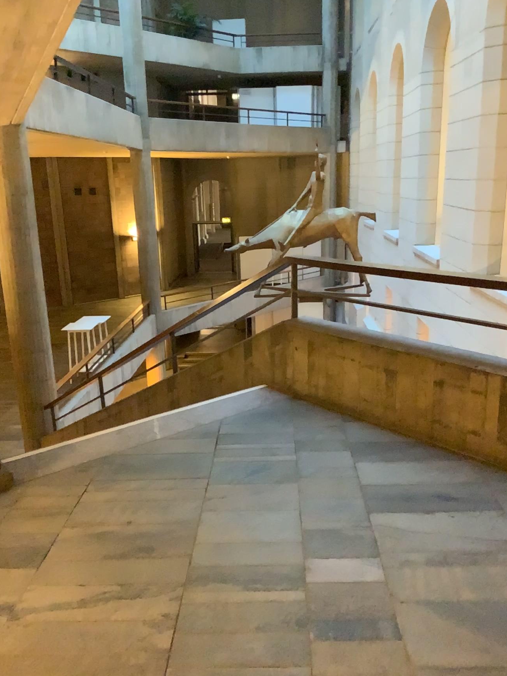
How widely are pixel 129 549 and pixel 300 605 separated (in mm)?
770

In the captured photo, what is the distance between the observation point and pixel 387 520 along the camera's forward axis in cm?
272

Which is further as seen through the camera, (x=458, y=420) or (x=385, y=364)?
(x=385, y=364)

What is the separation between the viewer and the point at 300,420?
388 centimetres

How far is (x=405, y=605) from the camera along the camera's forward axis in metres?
2.18

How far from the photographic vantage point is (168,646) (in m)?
2.03

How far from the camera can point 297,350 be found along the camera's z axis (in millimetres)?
4247

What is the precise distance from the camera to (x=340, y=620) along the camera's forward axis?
2.13 m

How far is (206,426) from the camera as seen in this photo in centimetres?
382

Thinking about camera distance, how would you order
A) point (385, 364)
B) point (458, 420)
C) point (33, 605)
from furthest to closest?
1. point (385, 364)
2. point (458, 420)
3. point (33, 605)

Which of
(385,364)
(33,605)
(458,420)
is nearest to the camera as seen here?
(33,605)

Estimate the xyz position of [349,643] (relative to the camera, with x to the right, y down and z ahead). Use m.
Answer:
(0.31, 0.99, 2.02)

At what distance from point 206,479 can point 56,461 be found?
2.82 ft

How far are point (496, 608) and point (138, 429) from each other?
230 centimetres

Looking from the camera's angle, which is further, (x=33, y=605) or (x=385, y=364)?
(x=385, y=364)

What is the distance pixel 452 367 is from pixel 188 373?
7.43ft

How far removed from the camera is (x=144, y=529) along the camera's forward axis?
2.72m

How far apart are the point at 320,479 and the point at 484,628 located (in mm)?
1175

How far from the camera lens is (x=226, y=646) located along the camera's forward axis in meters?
2.02

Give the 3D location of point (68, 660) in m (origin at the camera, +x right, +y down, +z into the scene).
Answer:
(-0.59, 1.03, 1.99)

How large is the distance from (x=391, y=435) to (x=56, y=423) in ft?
6.79

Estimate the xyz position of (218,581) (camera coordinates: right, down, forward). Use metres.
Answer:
(-0.13, 0.92, 2.35)
